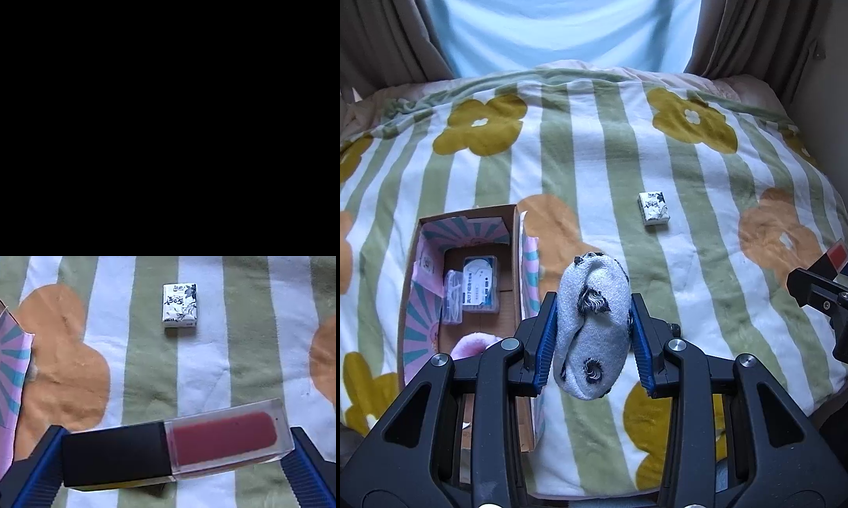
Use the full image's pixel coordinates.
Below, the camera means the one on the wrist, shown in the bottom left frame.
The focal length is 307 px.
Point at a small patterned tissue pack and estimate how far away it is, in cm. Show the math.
Pixel: (180, 309)
Opposite edges: (162, 307), (197, 306)
Size in the image = √((197 − 162)² + (307 − 306)²) = 35 px
Real size ≈ 4.8 cm
Distance = focal length × real size ÷ size in the image = 307 × 4.8 ÷ 35 = 42.1 cm
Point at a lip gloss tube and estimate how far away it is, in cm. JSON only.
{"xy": [174, 449], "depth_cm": 9.8}
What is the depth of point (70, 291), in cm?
47.2
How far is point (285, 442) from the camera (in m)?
0.10
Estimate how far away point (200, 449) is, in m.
0.10
